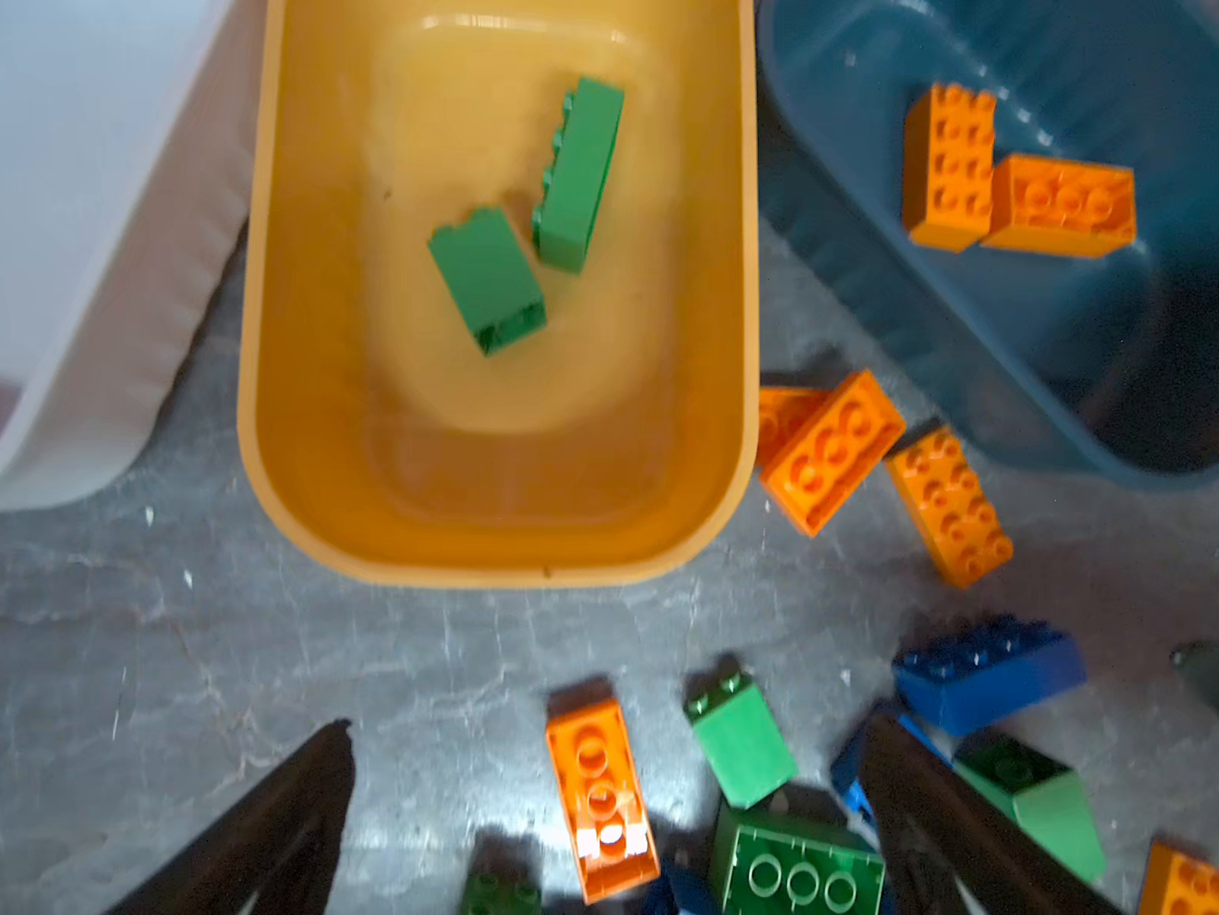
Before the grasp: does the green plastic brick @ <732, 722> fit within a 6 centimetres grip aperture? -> Yep.
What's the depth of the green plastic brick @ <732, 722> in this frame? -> 21.2 centimetres.
